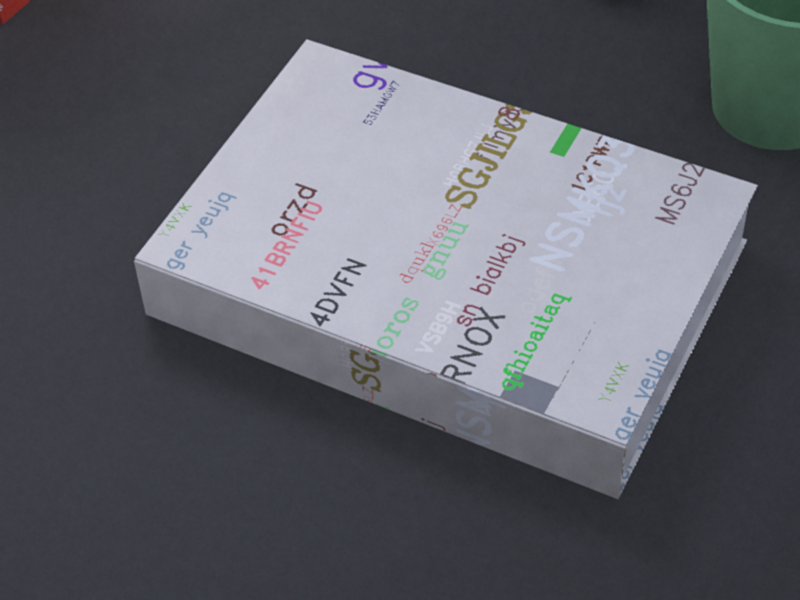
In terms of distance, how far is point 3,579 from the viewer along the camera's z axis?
63.9 centimetres

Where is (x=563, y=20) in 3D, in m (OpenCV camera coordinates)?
(0.078, -0.134, 0.828)

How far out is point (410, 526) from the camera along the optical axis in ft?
2.128

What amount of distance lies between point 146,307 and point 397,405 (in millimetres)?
116

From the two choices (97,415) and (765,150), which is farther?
(765,150)

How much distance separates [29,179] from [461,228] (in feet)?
0.672

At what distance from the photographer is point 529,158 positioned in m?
0.722

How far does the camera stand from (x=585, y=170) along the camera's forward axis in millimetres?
716

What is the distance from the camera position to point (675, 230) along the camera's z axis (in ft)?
2.275

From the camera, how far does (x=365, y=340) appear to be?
66.2 cm

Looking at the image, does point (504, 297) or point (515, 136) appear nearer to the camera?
point (504, 297)

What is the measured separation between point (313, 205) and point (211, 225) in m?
0.042

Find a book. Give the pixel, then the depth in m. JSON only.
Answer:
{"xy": [452, 261], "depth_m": 0.686}

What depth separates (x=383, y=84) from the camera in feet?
2.470

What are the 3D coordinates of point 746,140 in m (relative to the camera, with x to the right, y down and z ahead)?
(0.154, -0.071, 0.770)

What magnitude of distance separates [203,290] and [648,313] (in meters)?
0.175

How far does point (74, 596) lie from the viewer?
24.95 inches

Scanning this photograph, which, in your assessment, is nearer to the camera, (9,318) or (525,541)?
(525,541)
